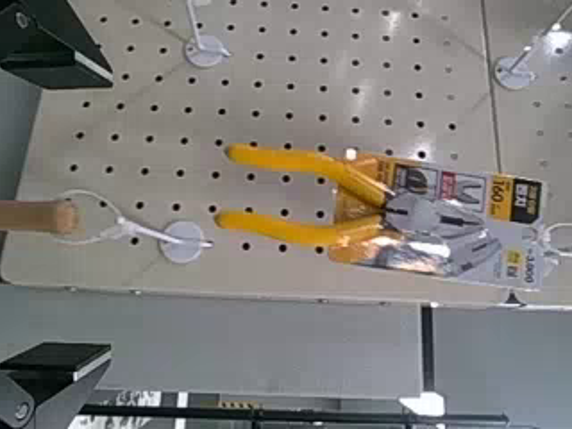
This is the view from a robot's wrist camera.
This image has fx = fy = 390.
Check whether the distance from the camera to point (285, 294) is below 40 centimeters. Yep
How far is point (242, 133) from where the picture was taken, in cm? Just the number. 33.0
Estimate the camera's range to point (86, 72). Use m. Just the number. 0.119
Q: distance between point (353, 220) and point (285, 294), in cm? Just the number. 9.8
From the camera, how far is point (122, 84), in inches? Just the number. 13.3
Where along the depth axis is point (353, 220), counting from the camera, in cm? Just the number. 22.9
